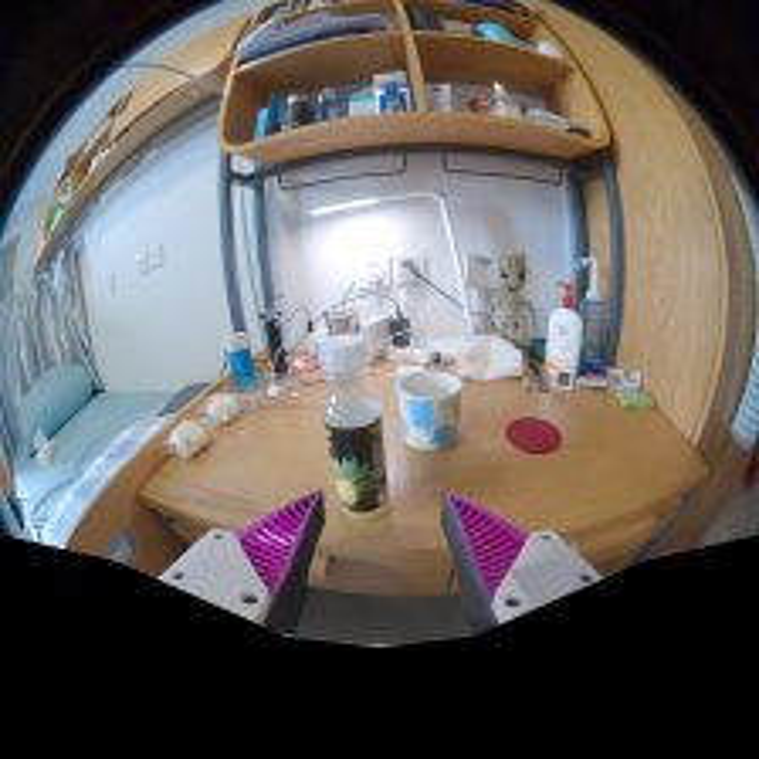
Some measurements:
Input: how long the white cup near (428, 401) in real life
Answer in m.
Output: About 0.105 m.
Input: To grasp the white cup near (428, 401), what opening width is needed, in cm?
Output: About 7.4 cm.
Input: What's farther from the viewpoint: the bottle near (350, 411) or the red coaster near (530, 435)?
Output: The red coaster.
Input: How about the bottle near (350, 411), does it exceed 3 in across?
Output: No.
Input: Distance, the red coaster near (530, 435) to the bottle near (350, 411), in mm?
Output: About 312 mm.
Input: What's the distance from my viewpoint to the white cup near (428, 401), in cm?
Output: About 35.2 cm.
